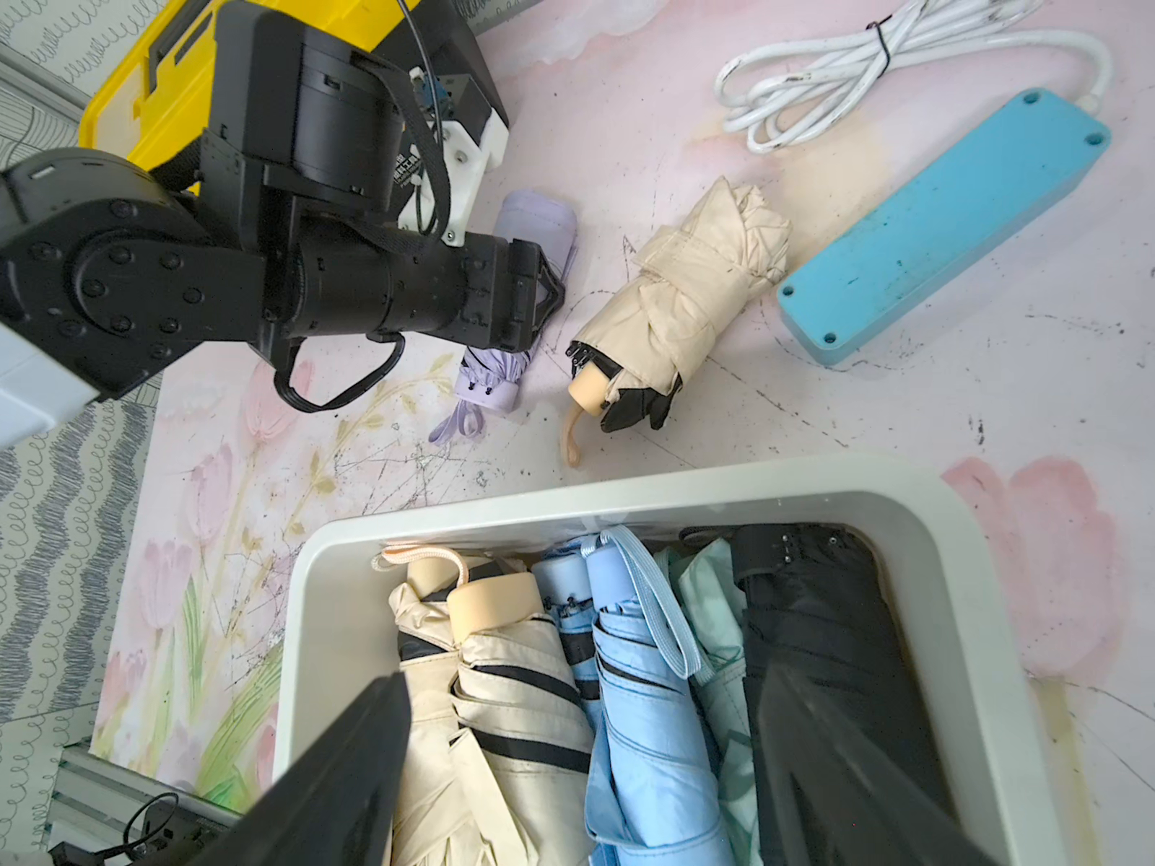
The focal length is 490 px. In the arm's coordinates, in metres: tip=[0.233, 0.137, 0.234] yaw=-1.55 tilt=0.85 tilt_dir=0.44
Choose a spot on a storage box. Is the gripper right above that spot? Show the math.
Storage box: at (877, 494)
Going straight down, the gripper lands at: (720, 633)
Gap right in the image ≈ 0.064 m
Gap up in the image ≈ 0.045 m
Image right, in the arm's axes = (cos(yaw), sin(yaw)) = (cos(-1.55), sin(-1.55)) = (0.021, -1.000)
Image up, in the arm's axes = (-sin(yaw), cos(yaw)) = (1.000, 0.021)
Move = gap right × image right + gap up × image up = 0.064 × (0.021, -1.000) + 0.045 × (1.000, 0.021) = (0.046, -0.063) m
Target = tip + move = (0.233, 0.137) + (0.046, -0.063) = (0.279, 0.074) m
Distance to move = √(0.046² + (-0.063)²) = 0.078 m
Lined up (within 0.02 m)? 0.078 ≥ 0.02, so no
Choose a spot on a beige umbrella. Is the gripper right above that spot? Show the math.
Beige umbrella: at (713, 263)
Going straight down, the gripper lands at: (720, 633)
Gap right in the image ≈ 0.010 m
Gap up in the image ≈ 0.189 m
Image right, in the arm's axes = (cos(yaw), sin(yaw)) = (cos(-1.55), sin(-1.55)) = (0.021, -1.000)
Image up, in the arm's axes = (-sin(yaw), cos(yaw)) = (1.000, 0.021)
Move = gap right × image right + gap up × image up = 0.010 × (0.021, -1.000) + 0.189 × (1.000, 0.021) = (0.189, -0.006) m
Target = tip + move = (0.233, 0.137) + (0.189, -0.006) = (0.422, 0.131) m
Distance to move = √(0.189² + (-0.006)²) = 0.189 m
Lined up (within 0.02 m)? 0.189 ≥ 0.02, so no
